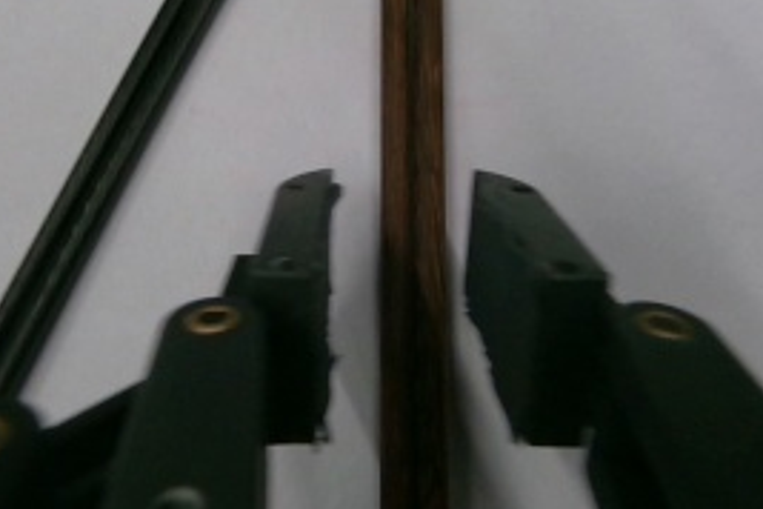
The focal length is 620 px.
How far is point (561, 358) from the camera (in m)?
0.069
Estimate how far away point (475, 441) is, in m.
0.091
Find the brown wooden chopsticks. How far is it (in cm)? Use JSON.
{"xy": [412, 47], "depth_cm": 13.5}
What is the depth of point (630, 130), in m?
0.124
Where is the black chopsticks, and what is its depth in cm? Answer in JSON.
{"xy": [150, 104], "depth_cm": 13.0}
